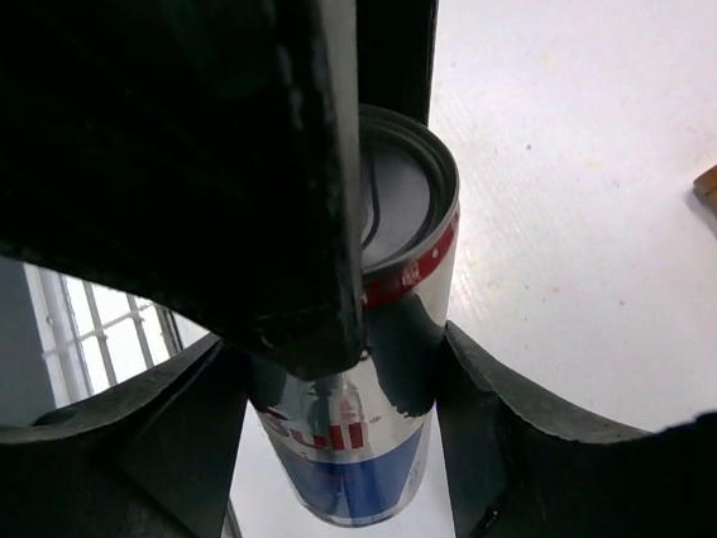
How much larger is the depth of the surface at x=597, y=23 than that of the surface at x=192, y=486? Tell me briefly.
Something like 27.4 centimetres.

Tell me which of the surface at x=302, y=398 and the surface at x=282, y=450 sits nearer to the lens. Tell me briefly.
The surface at x=302, y=398.

For the surface at x=338, y=406 and the surface at x=135, y=439, which is farther from the camera? Tell me briefly.
Probably the surface at x=338, y=406.

How far does the surface at x=314, y=417 lie from the point of view of this shot? Tell me briefly.
11.4 centimetres.

Checking: how far is the surface at x=314, y=417 from the surface at x=338, y=406? Tell me briefly.
roughly 0.8 centimetres

